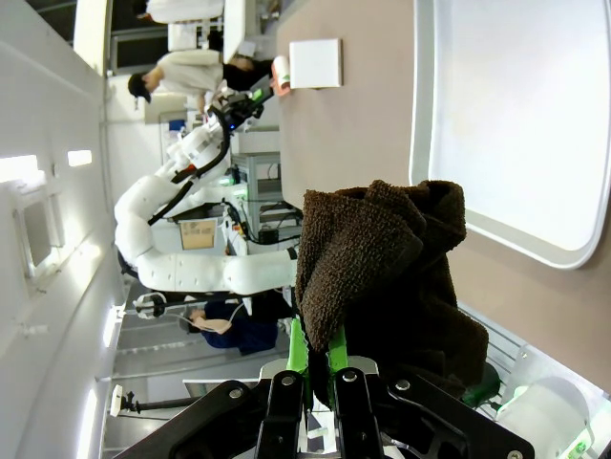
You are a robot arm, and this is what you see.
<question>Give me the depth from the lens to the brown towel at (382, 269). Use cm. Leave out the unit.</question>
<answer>11.8</answer>
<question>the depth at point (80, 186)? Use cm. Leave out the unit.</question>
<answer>387.2</answer>
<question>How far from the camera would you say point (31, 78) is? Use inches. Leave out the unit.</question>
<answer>89.0</answer>
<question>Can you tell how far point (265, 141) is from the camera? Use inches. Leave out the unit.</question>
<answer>158.8</answer>
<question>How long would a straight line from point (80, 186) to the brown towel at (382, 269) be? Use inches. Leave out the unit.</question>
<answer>189.9</answer>
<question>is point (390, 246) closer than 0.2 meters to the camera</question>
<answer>yes</answer>
